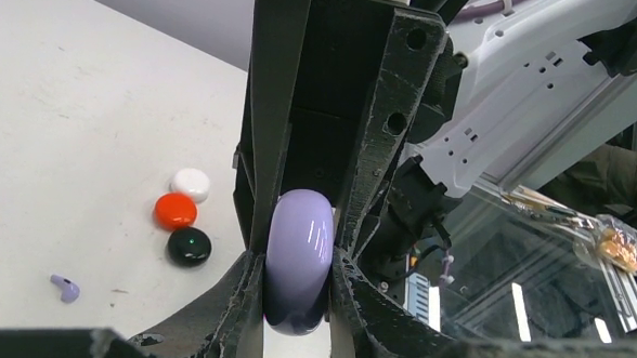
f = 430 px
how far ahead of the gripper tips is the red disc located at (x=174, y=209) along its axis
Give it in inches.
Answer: 9.1in
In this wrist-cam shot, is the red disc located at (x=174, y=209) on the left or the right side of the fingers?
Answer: left
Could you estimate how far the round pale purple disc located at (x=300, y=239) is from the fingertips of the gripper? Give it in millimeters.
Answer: 26mm
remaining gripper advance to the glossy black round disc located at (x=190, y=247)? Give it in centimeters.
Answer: 18.3cm
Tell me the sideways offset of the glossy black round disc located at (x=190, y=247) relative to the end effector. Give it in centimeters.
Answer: left: 12.0cm
